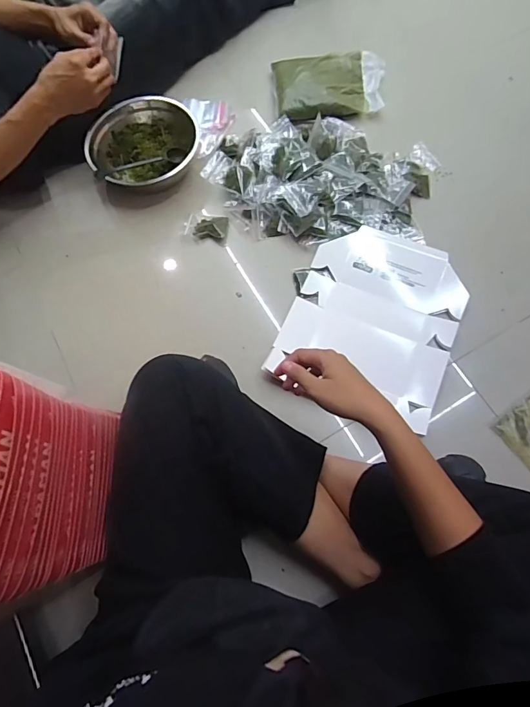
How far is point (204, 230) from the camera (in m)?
0.803
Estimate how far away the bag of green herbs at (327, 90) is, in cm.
91.5
